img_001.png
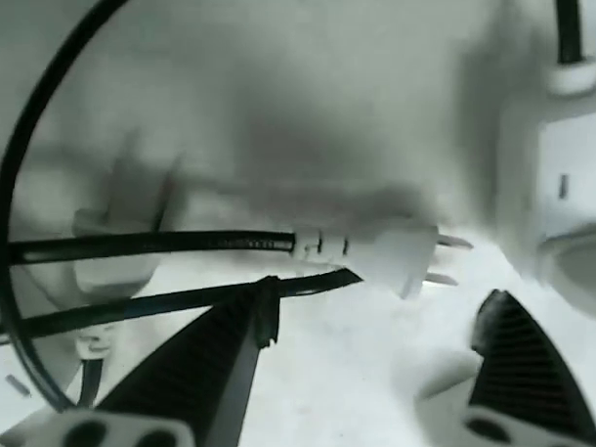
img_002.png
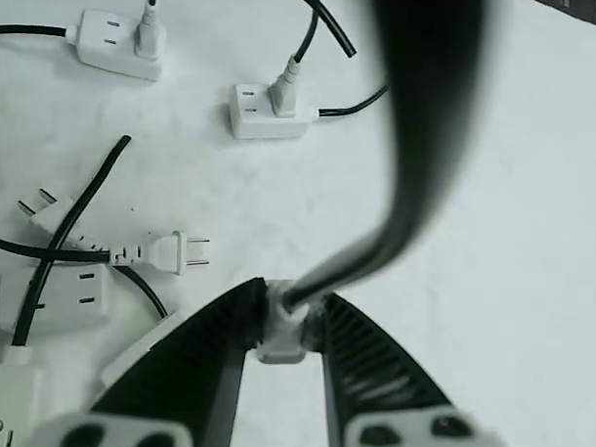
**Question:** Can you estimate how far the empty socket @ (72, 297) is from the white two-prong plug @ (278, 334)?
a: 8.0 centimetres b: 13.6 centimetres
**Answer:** b

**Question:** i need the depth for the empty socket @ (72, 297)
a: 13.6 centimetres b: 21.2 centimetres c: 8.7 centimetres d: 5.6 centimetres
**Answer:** b

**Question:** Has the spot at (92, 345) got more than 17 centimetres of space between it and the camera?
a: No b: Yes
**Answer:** b

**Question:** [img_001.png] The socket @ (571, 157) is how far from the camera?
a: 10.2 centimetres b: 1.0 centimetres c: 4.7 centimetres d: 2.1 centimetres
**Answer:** a

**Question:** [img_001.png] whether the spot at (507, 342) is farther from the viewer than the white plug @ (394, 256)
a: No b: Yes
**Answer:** a

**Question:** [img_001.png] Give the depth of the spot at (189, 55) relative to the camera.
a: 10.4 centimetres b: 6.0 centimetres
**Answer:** a

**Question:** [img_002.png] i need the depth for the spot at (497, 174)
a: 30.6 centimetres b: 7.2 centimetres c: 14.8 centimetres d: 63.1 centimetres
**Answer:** a

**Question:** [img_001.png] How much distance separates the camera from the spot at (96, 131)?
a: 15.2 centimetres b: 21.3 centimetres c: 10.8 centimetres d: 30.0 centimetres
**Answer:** c

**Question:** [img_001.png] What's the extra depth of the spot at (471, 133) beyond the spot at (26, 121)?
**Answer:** 2.1 centimetres

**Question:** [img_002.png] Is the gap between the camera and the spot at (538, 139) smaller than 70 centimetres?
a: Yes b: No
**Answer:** a

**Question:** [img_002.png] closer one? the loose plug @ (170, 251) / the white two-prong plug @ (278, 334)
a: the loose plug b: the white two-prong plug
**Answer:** b

